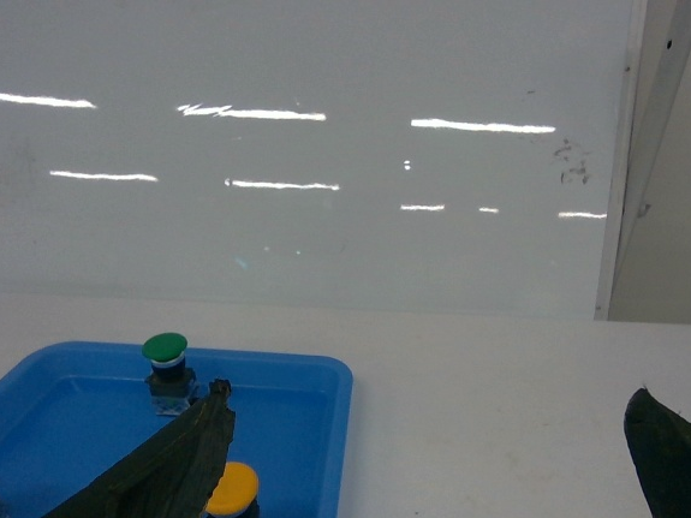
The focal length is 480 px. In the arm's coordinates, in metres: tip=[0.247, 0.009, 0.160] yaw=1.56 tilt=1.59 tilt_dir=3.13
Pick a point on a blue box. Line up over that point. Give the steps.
Blue box: pixel (335, 457)
Spot straight below the gripper: below the image
Offset right in the image ≈ -0.043 m
Offset up in the image ≈ 0.202 m
Image right, in the arm's axes = (cos(yaw), sin(yaw)) = (cos(1.56), sin(1.56)) = (0.011, 1.000)
Image up, in the arm's axes = (-sin(yaw), cos(yaw)) = (-1.000, 0.011)
Move = offset right · image right + offset up · image up = -0.043 · (0.011, 1.000) + 0.202 · (-1.000, 0.011) = (-0.202, -0.041) m
Target = tip + move = (0.247, 0.009) + (-0.202, -0.041) = (0.045, -0.032) m
Distance to move = √((-0.202)² + (-0.041)²) = 0.206 m
Lined up already (within 0.02 m)? 0.206 ≥ 0.02, so no
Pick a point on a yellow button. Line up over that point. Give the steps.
Yellow button: pixel (231, 487)
Spot straight below the gripper: below the image
Offset right in the image ≈ -0.100 m
Offset up in the image ≈ 0.131 m
Image right, in the arm's axes = (cos(yaw), sin(yaw)) = (cos(1.56), sin(1.56)) = (0.011, 1.000)
Image up, in the arm's axes = (-sin(yaw), cos(yaw)) = (-1.000, 0.011)
Move = offset right · image right + offset up · image up = -0.100 · (0.011, 1.000) + 0.131 · (-1.000, 0.011) = (-0.132, -0.099) m
Target = tip + move = (0.247, 0.009) + (-0.132, -0.099) = (0.115, -0.090) m
Distance to move = √((-0.132)² + (-0.099)²) = 0.165 m
Lined up already (within 0.02 m)? 0.165 ≥ 0.02, so no
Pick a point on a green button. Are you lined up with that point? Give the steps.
Green button: pixel (165, 349)
Spot straight below the gripper: below the image
Offset right in the image ≈ -0.198 m
Offset up in the image ≈ 0.268 m
Image right, in the arm's axes = (cos(yaw), sin(yaw)) = (cos(1.56), sin(1.56)) = (0.011, 1.000)
Image up, in the arm's axes = (-sin(yaw), cos(yaw)) = (-1.000, 0.011)
Move = offset right · image right + offset up · image up = -0.198 · (0.011, 1.000) + 0.268 · (-1.000, 0.011) = (-0.270, -0.195) m
Target = tip + move = (0.247, 0.009) + (-0.270, -0.195) = (-0.023, -0.186) m
Distance to move = √((-0.270)² + (-0.195)²) = 0.333 m
Lined up (within 0.02 m)? 0.333 ≥ 0.02, so no
